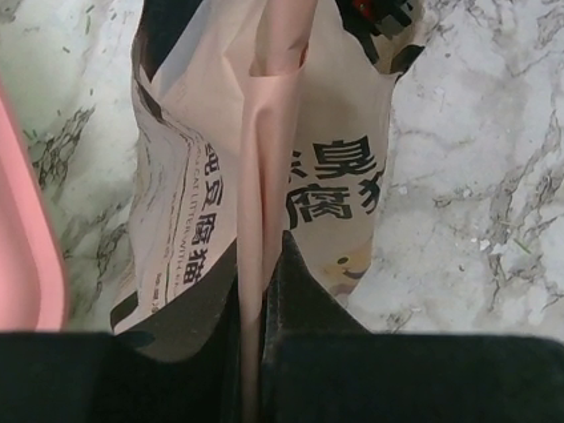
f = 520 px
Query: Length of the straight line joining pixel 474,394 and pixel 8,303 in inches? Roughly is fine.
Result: 11
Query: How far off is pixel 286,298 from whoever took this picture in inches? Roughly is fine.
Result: 4
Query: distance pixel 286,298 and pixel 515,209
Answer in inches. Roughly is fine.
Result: 13
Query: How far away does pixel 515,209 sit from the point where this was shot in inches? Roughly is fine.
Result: 15
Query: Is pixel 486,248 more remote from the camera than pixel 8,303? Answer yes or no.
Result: yes
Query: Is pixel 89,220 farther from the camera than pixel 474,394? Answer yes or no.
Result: yes
